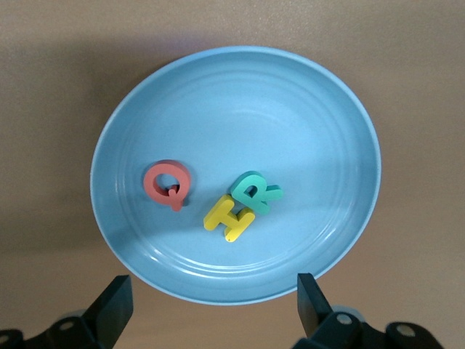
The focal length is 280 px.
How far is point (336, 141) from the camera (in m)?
0.20
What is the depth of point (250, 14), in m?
0.17
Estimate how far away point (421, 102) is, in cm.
19.9
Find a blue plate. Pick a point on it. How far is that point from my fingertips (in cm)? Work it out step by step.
Where the fingertips would meet: at (215, 278), depth ~ 16.4 cm
Blue plate: at (306, 109), depth ~ 18.7 cm
Ahead = object depth - fingertip depth = 18.7 - 16.4 = 2.3 cm
Right of the fingertips ~ 5.9 cm
Down from the fingertips ~ -10.4 cm
Straight-line distance = sqrt(ahead**2 + right**2 + down**2) = sqrt(2.3**2 + 5.9**2 + (-10.4)**2) = 12.2 cm
